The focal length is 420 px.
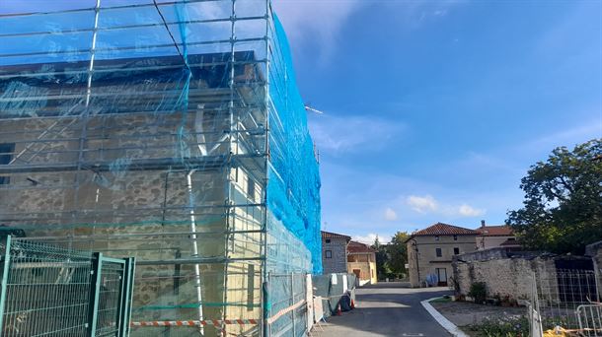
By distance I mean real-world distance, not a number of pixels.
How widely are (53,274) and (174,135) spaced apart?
476 centimetres

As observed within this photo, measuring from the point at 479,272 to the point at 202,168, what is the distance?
1846cm

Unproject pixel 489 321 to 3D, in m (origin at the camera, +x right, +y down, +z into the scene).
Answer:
(5.58, 4.53, 12.30)

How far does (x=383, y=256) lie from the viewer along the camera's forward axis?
73625 millimetres

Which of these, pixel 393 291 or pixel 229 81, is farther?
pixel 393 291

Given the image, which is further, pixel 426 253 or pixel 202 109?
pixel 426 253

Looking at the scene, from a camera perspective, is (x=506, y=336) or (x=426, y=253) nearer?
(x=506, y=336)

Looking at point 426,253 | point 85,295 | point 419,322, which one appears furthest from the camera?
point 426,253

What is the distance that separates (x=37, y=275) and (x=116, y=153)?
17.9 feet

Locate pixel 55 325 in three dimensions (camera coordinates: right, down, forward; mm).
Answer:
(-2826, 1814, 4801)

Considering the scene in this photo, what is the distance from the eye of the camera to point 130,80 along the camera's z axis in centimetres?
973

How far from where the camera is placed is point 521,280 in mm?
17938

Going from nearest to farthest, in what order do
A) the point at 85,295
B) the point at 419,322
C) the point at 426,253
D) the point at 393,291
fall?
the point at 85,295
the point at 419,322
the point at 393,291
the point at 426,253

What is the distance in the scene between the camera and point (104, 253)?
9.11 meters

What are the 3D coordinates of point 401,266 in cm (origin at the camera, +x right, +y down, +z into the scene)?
(1600, 1569, 6656)

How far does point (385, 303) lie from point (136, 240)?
17.6 meters

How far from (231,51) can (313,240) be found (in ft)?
36.7

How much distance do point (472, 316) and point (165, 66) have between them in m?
13.9

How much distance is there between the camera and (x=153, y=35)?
966 cm

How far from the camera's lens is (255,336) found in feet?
27.9

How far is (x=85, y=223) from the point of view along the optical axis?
29.9 ft

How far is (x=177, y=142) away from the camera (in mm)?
9258

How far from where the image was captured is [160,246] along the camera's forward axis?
907 centimetres
